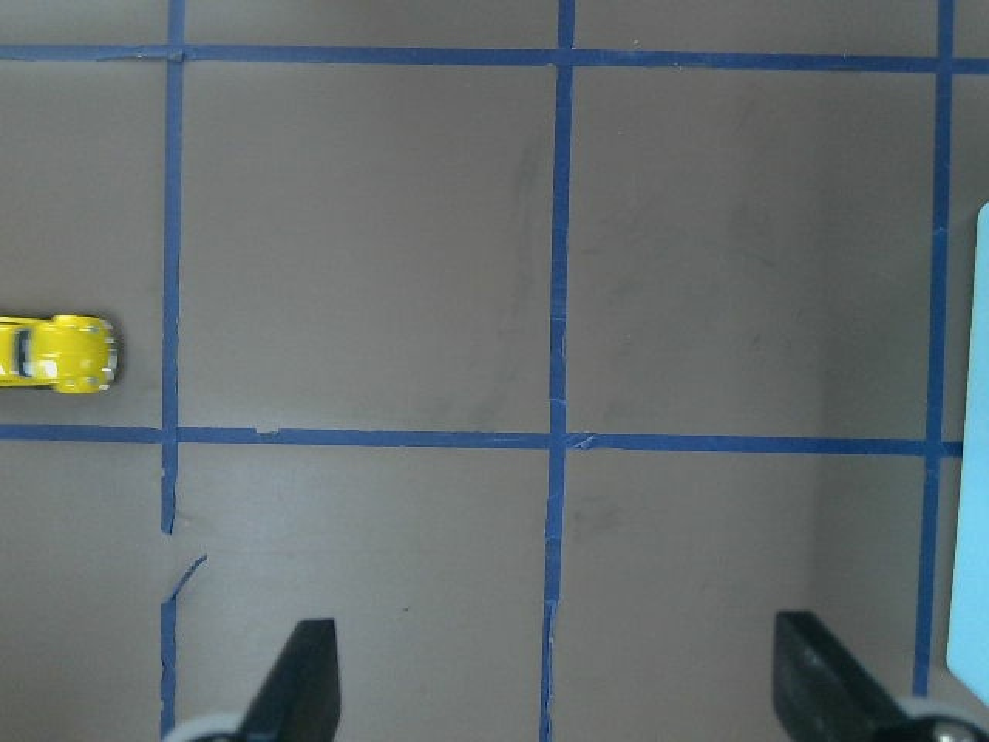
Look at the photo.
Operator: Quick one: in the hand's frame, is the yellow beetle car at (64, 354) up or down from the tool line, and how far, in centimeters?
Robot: up by 3.7
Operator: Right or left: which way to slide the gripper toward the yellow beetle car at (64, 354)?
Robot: left
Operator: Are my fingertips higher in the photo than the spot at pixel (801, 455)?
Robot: no
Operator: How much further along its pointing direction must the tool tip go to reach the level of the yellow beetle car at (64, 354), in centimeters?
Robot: 27.5
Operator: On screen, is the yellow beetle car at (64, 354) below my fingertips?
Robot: no
